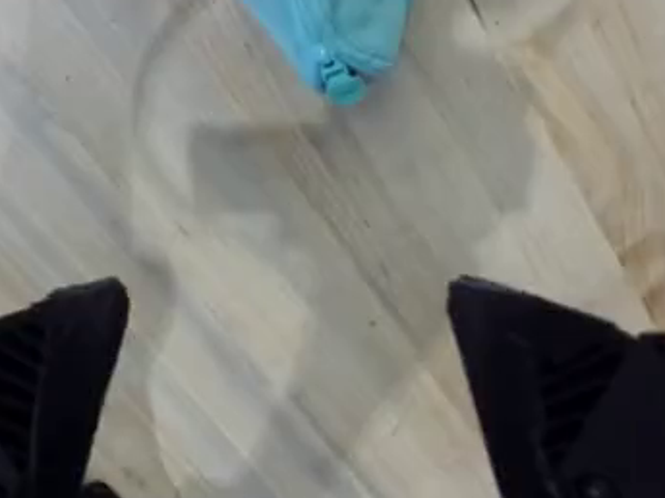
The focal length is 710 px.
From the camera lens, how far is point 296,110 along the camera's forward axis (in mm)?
403

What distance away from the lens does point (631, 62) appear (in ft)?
1.307

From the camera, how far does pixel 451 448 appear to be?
1.639ft

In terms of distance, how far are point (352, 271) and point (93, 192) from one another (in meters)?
0.166

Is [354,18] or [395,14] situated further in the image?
[395,14]

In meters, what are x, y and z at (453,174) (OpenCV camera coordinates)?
(0.070, -0.044, 0.421)

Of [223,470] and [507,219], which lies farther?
[223,470]

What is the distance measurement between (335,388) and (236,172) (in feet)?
0.536

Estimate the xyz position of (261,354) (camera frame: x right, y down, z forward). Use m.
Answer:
(-0.047, 0.070, 0.466)

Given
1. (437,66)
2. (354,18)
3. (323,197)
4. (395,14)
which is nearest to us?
(354,18)

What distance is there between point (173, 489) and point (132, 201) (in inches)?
8.75

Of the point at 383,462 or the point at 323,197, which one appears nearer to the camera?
the point at 323,197

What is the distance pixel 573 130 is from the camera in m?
0.413

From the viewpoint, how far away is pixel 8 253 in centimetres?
43.2

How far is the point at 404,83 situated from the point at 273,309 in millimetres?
162

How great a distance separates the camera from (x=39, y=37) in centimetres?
38.1

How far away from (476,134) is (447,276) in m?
0.091

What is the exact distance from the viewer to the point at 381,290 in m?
0.449

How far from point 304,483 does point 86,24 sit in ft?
1.117

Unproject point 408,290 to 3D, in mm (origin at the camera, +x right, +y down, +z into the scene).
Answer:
(47, 26, 450)

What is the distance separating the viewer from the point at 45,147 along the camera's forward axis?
406mm

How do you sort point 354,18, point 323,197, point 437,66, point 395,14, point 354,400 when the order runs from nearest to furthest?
point 354,18, point 395,14, point 437,66, point 323,197, point 354,400

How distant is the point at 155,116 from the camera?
1.315ft
